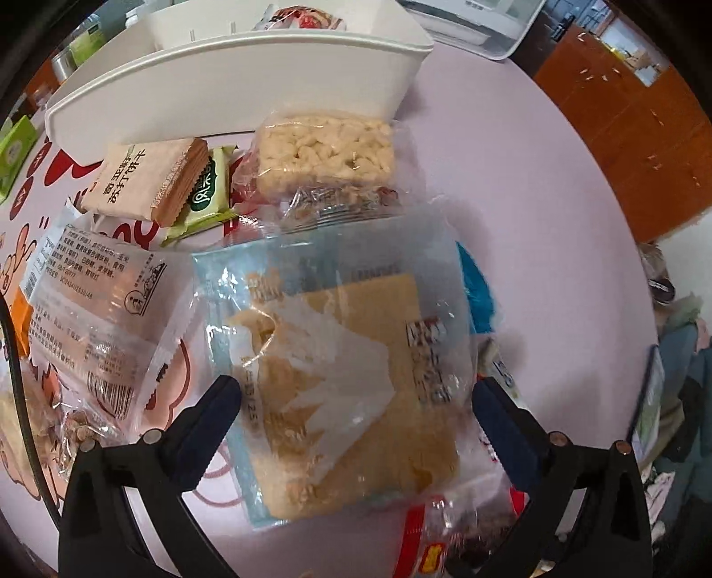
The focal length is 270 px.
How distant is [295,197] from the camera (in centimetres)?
13.7

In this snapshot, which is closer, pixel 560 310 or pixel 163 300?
pixel 163 300

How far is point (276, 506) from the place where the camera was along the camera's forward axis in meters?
0.10

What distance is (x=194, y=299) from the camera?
4.96 inches

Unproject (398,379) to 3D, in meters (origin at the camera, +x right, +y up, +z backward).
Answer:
(0.018, -0.031, -0.106)

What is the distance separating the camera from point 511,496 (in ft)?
0.43

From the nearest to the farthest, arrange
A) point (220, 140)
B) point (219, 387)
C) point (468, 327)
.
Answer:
point (219, 387) → point (468, 327) → point (220, 140)

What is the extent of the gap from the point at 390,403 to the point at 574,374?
0.579 feet

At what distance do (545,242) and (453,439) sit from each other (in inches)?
7.33

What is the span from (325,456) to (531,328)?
158 mm

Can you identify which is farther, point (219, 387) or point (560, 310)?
point (560, 310)

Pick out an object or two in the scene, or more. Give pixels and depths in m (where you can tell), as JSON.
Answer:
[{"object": "clear printed packet", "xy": [98, 303]}, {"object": "beige cracker packet", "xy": [147, 178], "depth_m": 0.119}, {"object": "bread packet", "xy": [352, 387], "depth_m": 0.104}, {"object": "green packet", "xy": [209, 191], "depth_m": 0.131}, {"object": "white bin", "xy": [240, 80], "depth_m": 0.115}, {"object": "puffed-rice cake", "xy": [325, 156], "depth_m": 0.138}]

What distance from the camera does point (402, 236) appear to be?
11.7 centimetres

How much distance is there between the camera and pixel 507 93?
0.27 meters

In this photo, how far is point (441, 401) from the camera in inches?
4.20

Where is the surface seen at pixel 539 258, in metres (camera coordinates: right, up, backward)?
(0.150, 0.034, -0.183)

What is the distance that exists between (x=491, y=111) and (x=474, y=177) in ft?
0.47

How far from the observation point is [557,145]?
254 millimetres
